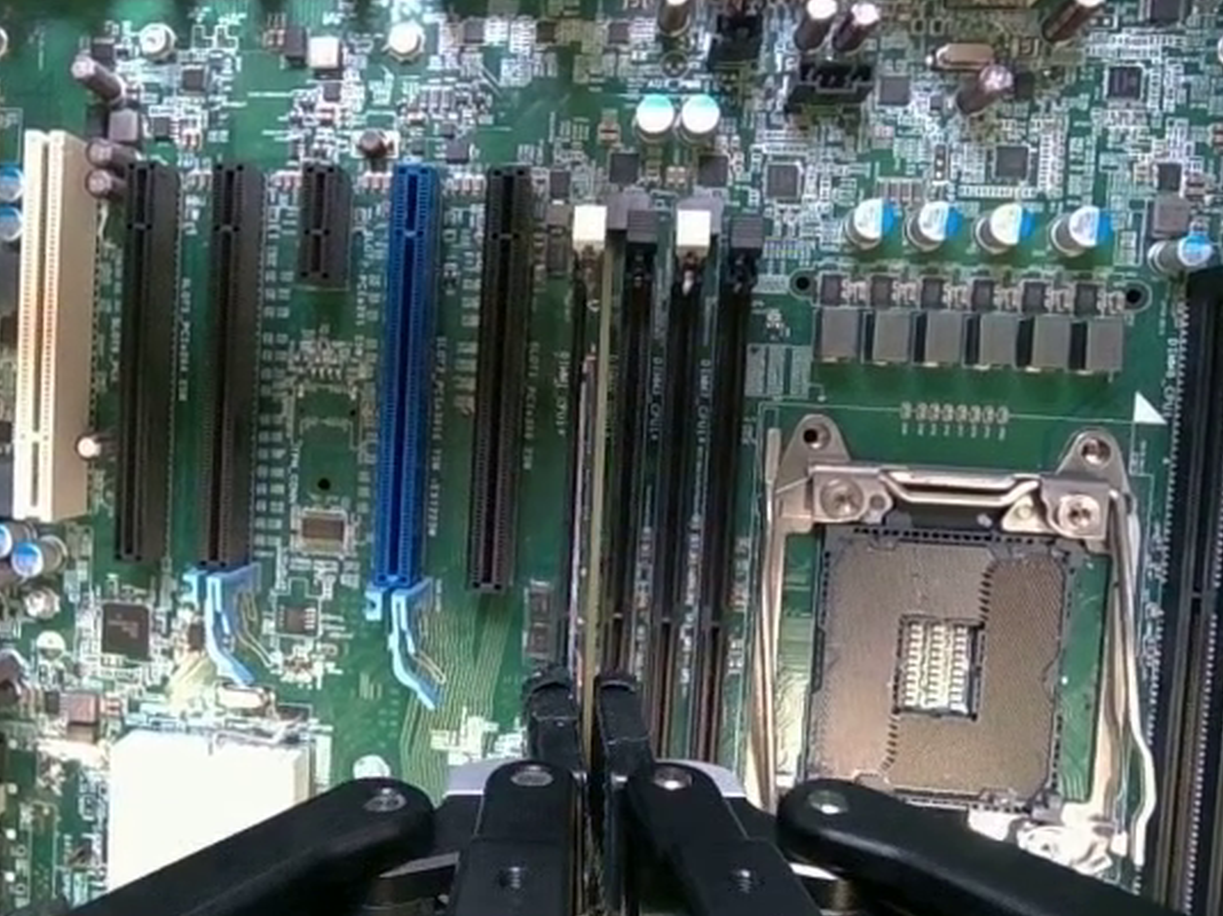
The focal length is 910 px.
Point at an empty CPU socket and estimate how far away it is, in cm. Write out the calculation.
Pixel: (944, 646)
Edges: (820, 653), (1055, 676)
Size in pixels = √((1055 − 820)² + (676 − 653)²) = 236 px
Physical size ≈ 4.8 cm
Depth = focal length × physical size / size in pixels = 910 × 4.8 / 236 = 18.5 cm
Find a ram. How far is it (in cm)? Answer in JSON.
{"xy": [582, 484], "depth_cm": 19.7}
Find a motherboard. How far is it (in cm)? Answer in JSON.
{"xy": [314, 463], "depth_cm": 20.6}
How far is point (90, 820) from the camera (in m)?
0.22
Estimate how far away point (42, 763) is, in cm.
21.8
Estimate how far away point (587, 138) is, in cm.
19.5
